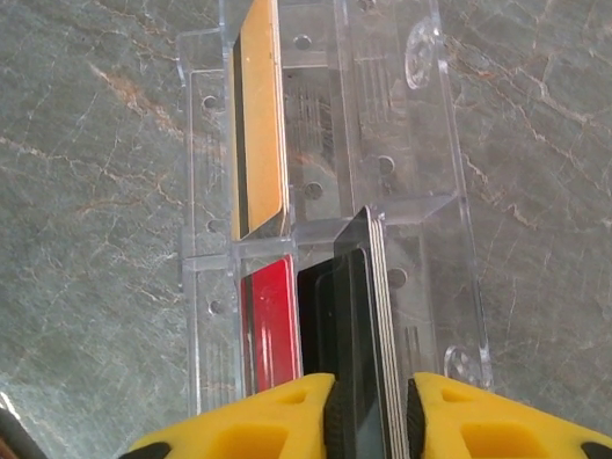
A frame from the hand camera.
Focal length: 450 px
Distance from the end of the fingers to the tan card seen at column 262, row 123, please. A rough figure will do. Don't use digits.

Ten centimetres

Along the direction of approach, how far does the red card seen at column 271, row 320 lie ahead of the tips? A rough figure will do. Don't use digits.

Five centimetres

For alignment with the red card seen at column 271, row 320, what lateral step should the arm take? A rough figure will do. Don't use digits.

Left: three centimetres

